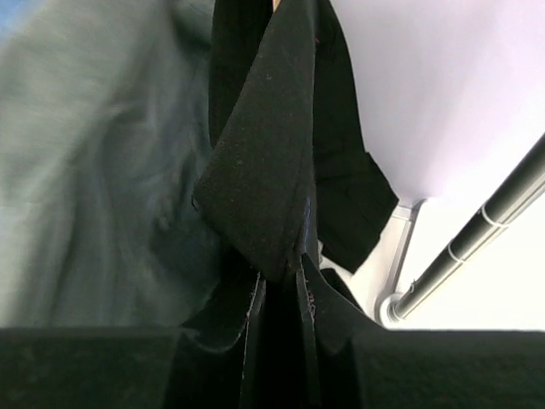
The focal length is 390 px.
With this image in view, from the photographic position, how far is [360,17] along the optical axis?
1.212ft

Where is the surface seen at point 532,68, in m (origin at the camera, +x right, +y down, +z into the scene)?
(0.245, -0.128, 0.352)

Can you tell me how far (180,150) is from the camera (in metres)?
0.261

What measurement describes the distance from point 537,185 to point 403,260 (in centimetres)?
36.8

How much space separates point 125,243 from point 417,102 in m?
0.357

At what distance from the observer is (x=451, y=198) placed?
55.4cm

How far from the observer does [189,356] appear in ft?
0.137

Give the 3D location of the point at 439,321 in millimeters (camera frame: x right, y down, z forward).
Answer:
(231, 162, 520)

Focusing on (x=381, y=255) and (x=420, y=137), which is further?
(x=381, y=255)

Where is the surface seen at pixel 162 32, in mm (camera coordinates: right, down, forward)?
(-61, -96, 220)

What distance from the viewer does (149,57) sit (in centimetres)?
20.4

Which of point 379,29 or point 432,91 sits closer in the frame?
point 379,29

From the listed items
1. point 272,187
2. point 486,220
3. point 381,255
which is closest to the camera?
point 272,187

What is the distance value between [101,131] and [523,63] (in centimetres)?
37.1

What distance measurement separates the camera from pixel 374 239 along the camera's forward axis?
564mm

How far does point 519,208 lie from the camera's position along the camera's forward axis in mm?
217

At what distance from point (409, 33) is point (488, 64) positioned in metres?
0.083

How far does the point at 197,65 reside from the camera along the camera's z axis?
0.278m

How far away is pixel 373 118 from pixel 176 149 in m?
0.298

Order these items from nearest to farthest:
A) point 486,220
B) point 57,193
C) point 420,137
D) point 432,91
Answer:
point 57,193 → point 486,220 → point 432,91 → point 420,137

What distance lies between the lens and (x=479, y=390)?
3.0 centimetres

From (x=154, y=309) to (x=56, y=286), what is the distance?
87 mm

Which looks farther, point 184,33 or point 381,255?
point 381,255
